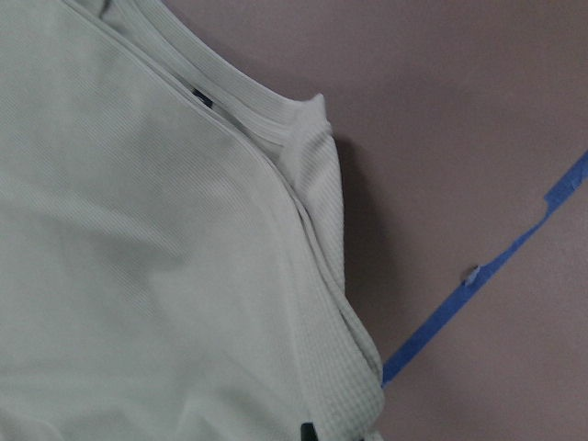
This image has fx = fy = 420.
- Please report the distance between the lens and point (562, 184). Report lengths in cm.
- Somewhere near 23.4cm.
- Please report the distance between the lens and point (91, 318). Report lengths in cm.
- Somewhere near 30.1cm.
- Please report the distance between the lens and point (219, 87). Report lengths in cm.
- Somewhere near 26.6cm.
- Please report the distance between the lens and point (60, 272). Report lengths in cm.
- Somewhere near 30.6cm.
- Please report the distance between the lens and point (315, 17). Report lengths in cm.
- Somewhere near 25.1cm.
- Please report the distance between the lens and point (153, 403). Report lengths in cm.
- Somewhere near 28.9cm.
